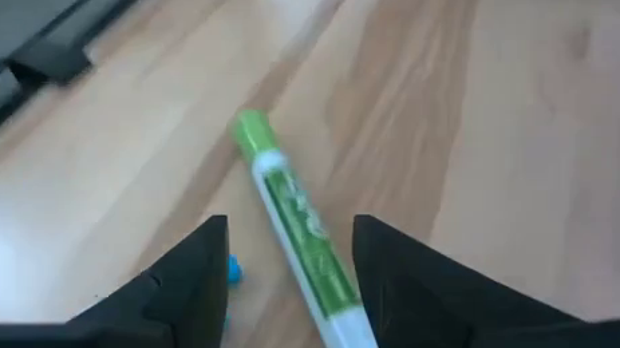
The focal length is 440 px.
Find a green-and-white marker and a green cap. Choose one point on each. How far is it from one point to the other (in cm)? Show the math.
Green-and-white marker: at (330, 291), depth ≈ 14.3 cm
Green cap: at (252, 130), depth ≈ 19.8 cm
Difference across the image ≈ 6.1 cm
Depth difference = 19.8 − 14.3 = 5.5 cm
Total distance = √(difference across the image² + depth difference²) = √(6.1² + 5.5²) = 8.2 cm
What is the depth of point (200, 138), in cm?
22.0
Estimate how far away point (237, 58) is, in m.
0.257
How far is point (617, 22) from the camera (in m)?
0.229
